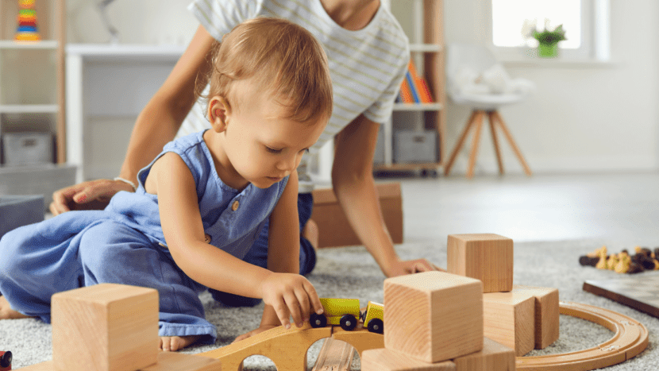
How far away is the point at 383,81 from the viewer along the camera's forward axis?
3.58ft

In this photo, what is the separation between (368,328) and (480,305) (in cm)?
16

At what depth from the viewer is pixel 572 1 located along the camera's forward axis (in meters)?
4.27

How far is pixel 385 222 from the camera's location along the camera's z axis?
1.52 metres

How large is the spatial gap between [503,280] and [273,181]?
28 centimetres

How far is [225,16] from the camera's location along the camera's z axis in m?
1.01

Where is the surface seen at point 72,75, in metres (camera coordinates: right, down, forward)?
(-1.23, -0.53, 2.96)

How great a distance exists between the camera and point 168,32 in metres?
3.56

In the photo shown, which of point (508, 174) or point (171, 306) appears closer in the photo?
point (171, 306)

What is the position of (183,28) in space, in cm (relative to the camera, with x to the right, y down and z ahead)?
(-84, -90, 358)

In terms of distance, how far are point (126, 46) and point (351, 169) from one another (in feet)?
7.57

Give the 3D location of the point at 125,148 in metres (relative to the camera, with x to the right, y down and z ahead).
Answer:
(-1.18, -0.22, 3.56)

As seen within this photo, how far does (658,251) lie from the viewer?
1.22 meters

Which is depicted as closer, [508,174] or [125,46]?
[125,46]

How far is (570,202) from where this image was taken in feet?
7.83

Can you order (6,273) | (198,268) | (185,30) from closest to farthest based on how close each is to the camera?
(198,268), (6,273), (185,30)

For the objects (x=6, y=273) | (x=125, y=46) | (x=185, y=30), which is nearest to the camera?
(x=6, y=273)

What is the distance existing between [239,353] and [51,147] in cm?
281

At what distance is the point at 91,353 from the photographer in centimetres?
43

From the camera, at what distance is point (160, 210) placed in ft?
2.30

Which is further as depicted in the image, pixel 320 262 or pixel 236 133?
pixel 320 262

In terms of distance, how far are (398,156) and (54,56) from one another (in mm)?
2027

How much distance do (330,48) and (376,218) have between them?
0.29 meters
